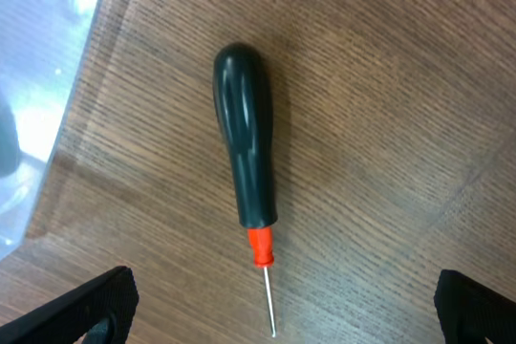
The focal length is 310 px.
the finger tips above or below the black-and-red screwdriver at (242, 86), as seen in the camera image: Below.
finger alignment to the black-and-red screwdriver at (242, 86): 1.7 centimeters to the left; 5.2 centimeters up.
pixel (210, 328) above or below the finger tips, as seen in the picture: Below.
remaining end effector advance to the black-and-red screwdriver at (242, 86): 4.7 centimeters.
